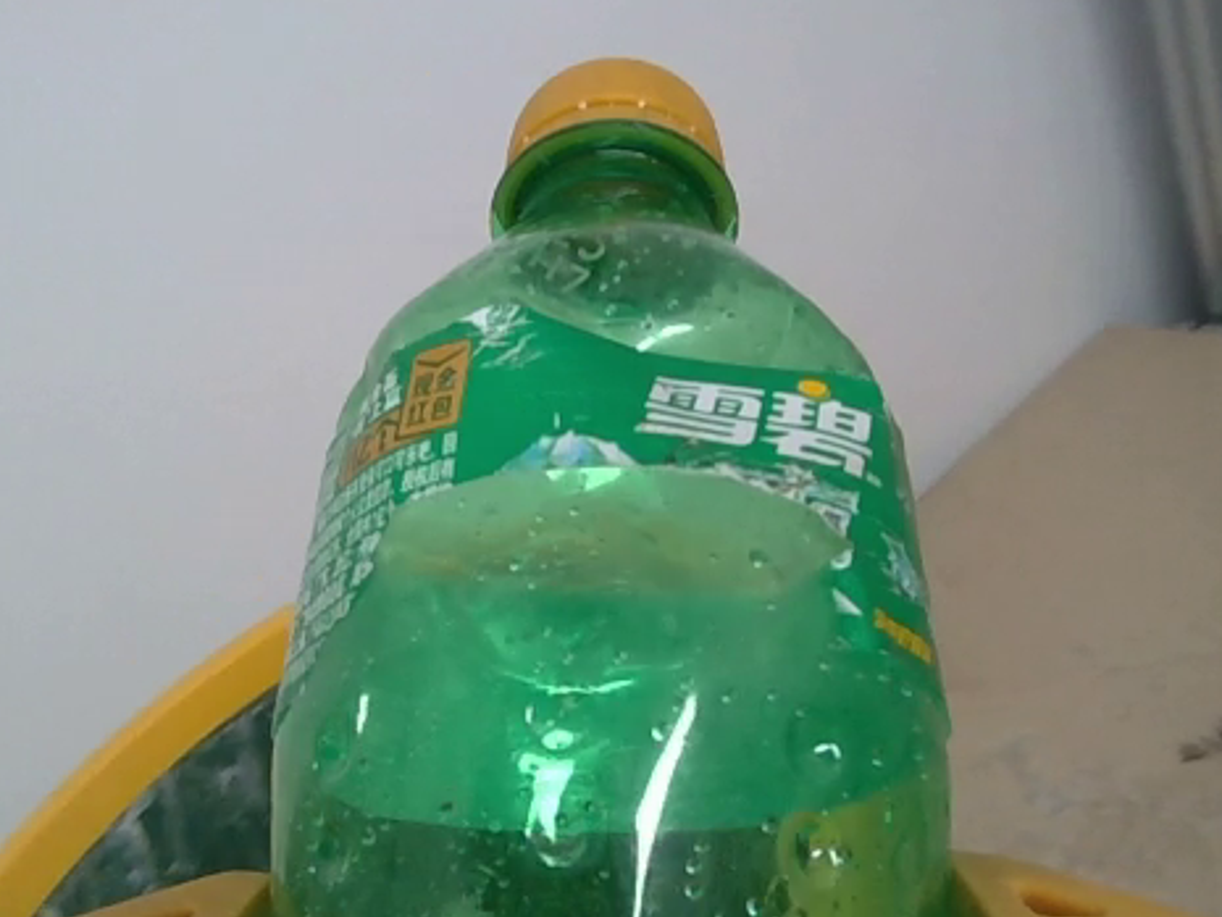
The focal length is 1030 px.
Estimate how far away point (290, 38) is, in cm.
47.6
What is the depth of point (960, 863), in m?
0.086
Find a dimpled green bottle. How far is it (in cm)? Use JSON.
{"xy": [613, 794], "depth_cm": 7.2}
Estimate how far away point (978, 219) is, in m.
0.704
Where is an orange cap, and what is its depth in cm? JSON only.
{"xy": [608, 90], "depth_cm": 13.1}
